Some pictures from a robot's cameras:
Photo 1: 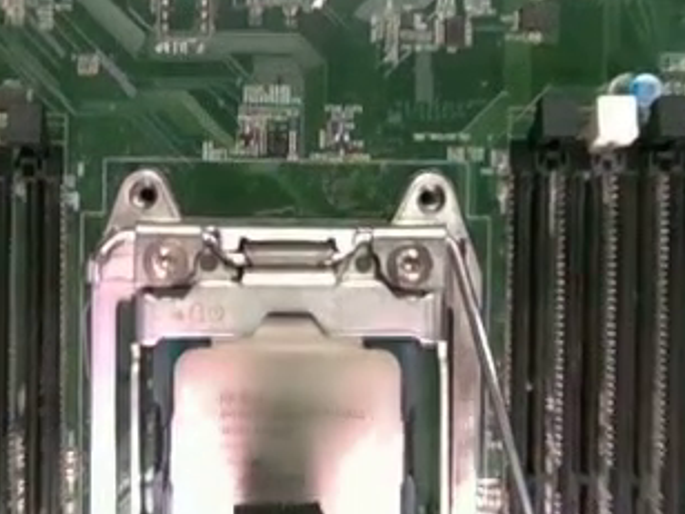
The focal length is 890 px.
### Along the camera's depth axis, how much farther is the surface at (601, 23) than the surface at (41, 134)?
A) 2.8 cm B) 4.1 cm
A) 2.8 cm

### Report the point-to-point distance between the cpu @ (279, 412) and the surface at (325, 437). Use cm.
1.0 cm

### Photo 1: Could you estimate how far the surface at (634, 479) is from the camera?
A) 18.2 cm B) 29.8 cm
A) 18.2 cm

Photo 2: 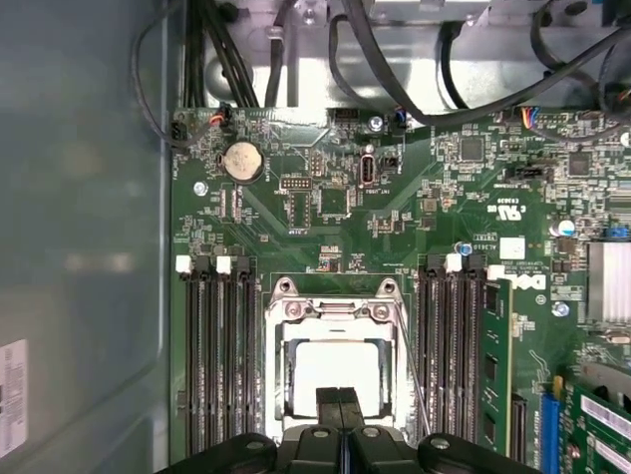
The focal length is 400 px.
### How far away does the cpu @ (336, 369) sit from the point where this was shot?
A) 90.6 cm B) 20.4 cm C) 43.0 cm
B) 20.4 cm

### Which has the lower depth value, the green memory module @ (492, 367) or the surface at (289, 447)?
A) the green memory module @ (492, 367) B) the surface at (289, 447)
B) the surface at (289, 447)

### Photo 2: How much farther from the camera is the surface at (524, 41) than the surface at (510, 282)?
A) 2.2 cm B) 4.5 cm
B) 4.5 cm

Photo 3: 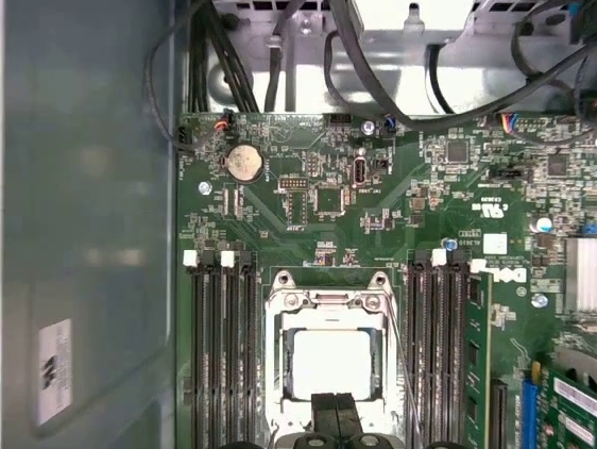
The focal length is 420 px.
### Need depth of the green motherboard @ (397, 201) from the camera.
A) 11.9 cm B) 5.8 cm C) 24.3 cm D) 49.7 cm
C) 24.3 cm

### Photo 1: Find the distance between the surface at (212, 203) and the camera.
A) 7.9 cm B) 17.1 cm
B) 17.1 cm

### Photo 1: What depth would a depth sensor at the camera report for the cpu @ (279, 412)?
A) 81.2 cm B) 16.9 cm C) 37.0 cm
B) 16.9 cm

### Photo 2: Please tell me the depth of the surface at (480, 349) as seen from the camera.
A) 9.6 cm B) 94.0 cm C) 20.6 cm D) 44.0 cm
C) 20.6 cm

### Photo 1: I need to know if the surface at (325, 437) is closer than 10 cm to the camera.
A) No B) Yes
A) No

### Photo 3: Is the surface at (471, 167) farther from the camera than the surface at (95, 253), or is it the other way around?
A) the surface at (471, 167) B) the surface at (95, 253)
A) the surface at (471, 167)

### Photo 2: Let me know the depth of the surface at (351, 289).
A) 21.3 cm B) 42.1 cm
A) 21.3 cm

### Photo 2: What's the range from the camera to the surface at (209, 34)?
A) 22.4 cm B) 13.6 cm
A) 22.4 cm

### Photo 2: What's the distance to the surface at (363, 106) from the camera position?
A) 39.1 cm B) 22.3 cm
B) 22.3 cm

